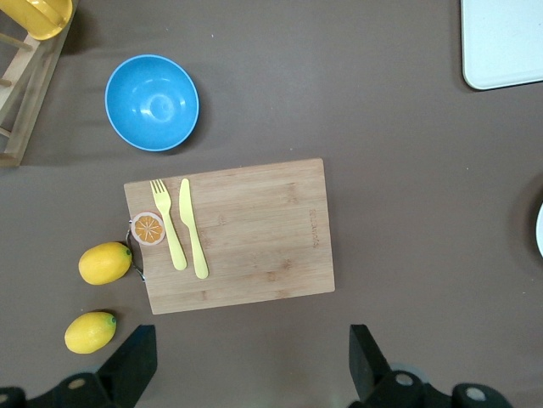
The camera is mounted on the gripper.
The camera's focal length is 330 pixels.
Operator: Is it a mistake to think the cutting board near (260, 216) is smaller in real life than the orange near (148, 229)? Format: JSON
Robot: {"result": "yes"}
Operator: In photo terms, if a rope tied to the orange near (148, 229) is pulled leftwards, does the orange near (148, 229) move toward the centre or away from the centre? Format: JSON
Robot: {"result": "away from the centre"}
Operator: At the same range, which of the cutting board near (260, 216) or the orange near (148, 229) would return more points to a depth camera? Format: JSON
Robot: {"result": "the cutting board"}
